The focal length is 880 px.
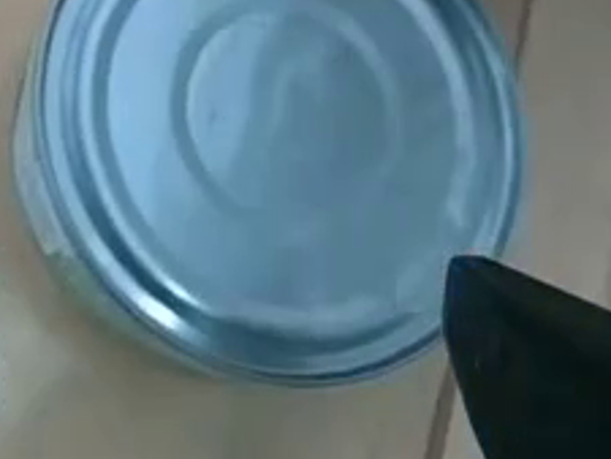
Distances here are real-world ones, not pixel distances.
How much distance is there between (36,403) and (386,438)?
6.8cm

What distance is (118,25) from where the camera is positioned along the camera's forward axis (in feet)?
0.419

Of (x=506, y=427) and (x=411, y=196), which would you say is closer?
(x=506, y=427)

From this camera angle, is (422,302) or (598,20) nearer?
(422,302)

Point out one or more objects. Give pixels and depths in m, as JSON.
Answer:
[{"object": "can", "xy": [272, 115], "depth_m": 0.137}]

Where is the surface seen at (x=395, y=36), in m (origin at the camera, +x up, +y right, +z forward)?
(0.032, 0.014, 0.148)

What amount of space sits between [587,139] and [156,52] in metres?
0.120

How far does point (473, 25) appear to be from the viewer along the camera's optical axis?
0.504 ft

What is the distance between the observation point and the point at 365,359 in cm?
13.7

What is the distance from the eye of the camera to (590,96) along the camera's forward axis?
216 millimetres

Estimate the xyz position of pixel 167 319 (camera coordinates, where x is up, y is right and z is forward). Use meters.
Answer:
(-0.013, -0.020, 0.125)

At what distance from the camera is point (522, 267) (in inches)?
7.87

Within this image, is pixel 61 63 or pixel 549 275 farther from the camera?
pixel 549 275

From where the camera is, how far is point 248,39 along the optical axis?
137 millimetres

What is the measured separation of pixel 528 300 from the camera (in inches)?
3.84

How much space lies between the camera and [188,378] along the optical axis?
0.163 meters

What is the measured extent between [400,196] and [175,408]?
0.056 metres
